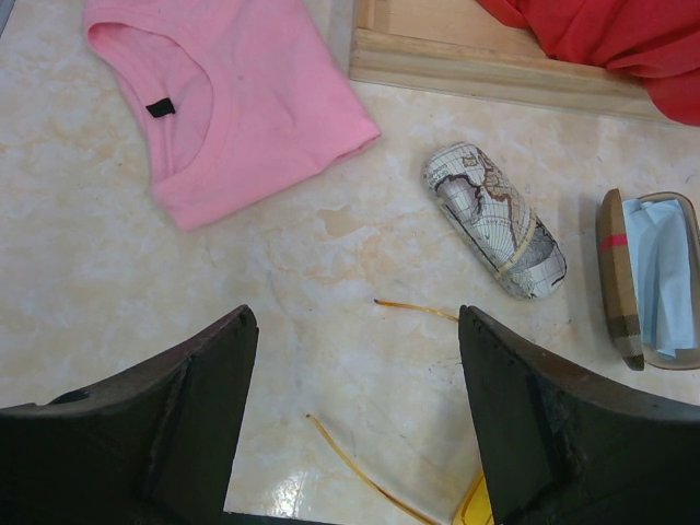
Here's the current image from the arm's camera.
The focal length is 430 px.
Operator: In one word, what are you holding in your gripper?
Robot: Nothing
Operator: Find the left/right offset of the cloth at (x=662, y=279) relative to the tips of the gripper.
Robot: Estimate: 10.6 in right.
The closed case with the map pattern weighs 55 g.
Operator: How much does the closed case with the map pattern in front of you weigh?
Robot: The closed case with the map pattern weighs 55 g.
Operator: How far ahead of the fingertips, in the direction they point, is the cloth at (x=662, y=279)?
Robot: That'd be 6.0 in.
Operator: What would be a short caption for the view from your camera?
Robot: Folded clothing and cases on a marbled surface
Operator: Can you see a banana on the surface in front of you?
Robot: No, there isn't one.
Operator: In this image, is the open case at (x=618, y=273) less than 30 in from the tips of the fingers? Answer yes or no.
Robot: yes
